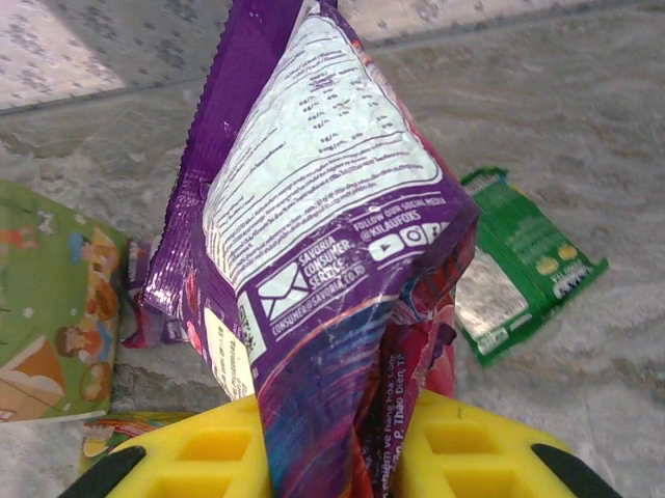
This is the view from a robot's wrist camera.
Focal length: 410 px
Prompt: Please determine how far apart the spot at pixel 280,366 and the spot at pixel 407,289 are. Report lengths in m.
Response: 0.025 metres

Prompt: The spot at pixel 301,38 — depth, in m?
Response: 0.090 metres

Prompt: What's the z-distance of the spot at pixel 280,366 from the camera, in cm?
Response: 6.6 centimetres

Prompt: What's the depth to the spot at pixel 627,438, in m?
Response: 0.321 metres

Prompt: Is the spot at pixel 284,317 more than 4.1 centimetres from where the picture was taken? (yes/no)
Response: yes

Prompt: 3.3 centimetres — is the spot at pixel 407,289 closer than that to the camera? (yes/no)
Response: no

